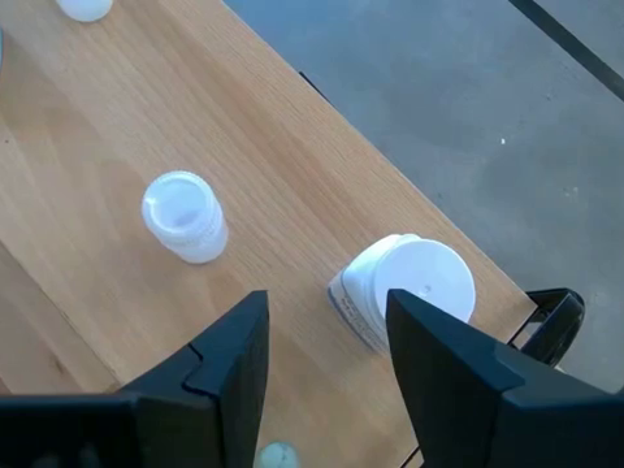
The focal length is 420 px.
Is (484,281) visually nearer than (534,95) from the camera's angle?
Yes

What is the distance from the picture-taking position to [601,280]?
4.384 ft

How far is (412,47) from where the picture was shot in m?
1.442

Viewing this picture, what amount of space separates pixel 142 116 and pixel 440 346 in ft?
0.756

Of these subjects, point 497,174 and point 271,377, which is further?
point 497,174

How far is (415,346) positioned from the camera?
88 millimetres

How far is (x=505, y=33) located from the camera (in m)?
1.503

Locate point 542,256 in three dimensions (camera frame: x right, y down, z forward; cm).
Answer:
(71.2, 7.1, 132.7)

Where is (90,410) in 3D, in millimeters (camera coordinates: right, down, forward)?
(-18, 15, 34)

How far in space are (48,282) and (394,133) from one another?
1.260 meters

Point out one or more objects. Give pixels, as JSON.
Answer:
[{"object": "wider white-capped bottle", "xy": [406, 289]}]

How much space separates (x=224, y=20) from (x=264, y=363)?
0.811ft

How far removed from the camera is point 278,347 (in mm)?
227

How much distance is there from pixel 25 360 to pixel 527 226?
1362mm

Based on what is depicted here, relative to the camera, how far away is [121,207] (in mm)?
234

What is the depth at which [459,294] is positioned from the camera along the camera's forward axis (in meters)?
0.158

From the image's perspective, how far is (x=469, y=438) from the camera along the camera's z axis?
6.8 centimetres

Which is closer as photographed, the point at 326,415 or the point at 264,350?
the point at 264,350
